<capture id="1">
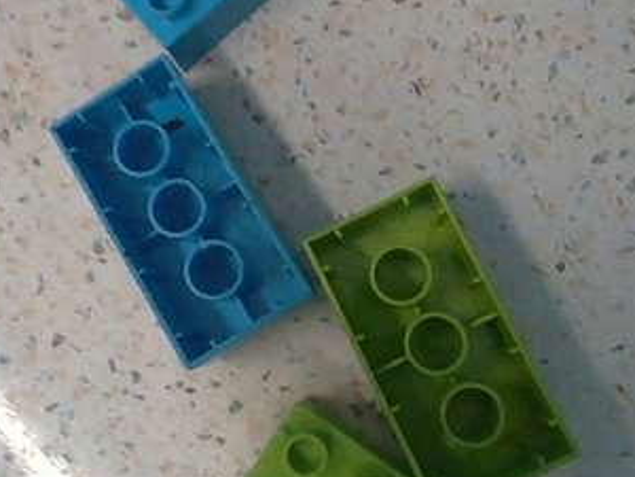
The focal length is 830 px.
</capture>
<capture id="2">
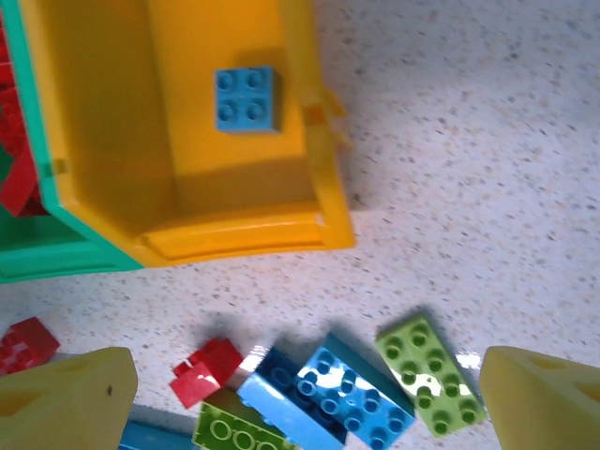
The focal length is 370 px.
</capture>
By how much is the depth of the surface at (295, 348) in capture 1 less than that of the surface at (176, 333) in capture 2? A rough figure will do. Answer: 5 cm.
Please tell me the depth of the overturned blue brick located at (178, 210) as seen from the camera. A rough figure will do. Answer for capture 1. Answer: 19 cm.
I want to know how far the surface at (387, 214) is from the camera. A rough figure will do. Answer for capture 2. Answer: 20 cm.
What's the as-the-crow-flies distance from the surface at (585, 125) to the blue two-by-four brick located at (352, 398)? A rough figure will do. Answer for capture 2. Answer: 18 cm.
